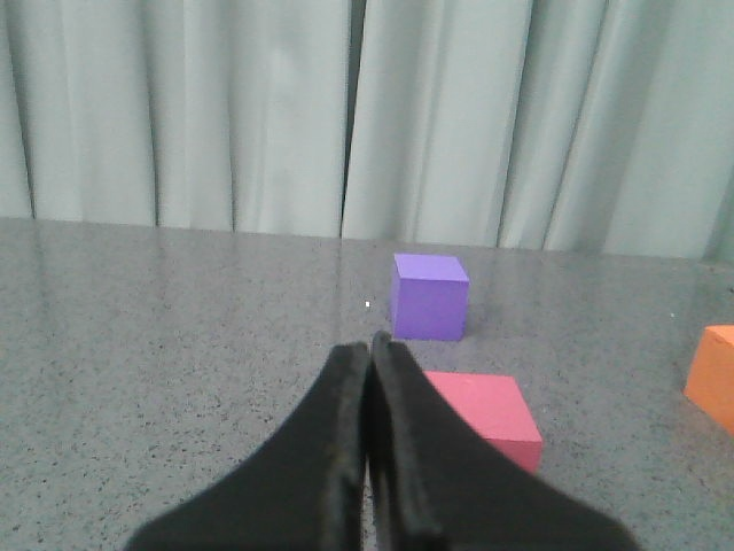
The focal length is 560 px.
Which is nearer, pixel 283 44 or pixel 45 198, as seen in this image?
pixel 283 44

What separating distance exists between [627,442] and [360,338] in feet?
0.72

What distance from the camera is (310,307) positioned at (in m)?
0.55

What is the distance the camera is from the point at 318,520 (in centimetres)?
6.0

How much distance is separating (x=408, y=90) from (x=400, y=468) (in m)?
0.67

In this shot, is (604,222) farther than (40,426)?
Yes

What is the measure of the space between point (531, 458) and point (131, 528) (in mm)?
210

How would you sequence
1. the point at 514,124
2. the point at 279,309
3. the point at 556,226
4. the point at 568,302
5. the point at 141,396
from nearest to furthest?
1. the point at 141,396
2. the point at 279,309
3. the point at 568,302
4. the point at 514,124
5. the point at 556,226

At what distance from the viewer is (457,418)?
8.7cm

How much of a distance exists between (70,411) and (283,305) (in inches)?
8.40

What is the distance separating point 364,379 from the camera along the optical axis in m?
0.10

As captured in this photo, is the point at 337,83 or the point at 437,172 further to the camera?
the point at 437,172

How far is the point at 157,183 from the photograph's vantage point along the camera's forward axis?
2.362 ft

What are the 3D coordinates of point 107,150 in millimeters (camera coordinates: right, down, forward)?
(-320, -121, 694)

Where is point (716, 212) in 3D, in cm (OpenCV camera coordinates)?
(46.5, -5.0, 75.8)

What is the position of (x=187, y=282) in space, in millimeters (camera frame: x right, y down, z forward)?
(-186, 34, 581)

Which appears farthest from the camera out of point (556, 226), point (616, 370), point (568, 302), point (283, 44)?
point (556, 226)

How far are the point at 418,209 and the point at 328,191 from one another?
0.12m

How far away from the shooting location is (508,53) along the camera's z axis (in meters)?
0.67

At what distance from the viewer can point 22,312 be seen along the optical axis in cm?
50.0

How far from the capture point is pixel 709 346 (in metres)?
0.43

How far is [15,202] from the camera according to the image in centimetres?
71.8

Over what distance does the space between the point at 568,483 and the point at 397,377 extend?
296 mm
